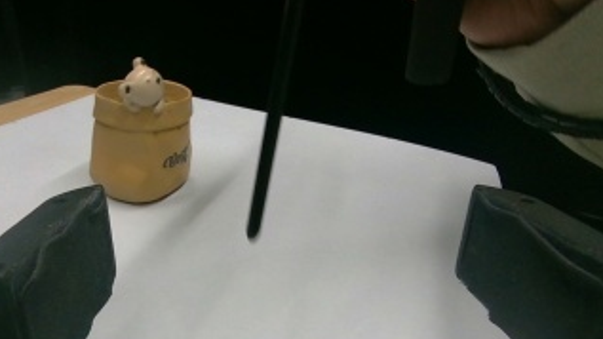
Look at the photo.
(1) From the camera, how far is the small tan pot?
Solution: I'd say 30.2 cm.
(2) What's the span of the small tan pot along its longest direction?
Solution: 10.2 cm, roughly.
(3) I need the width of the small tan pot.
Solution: Around 7.1 cm, I'd say.
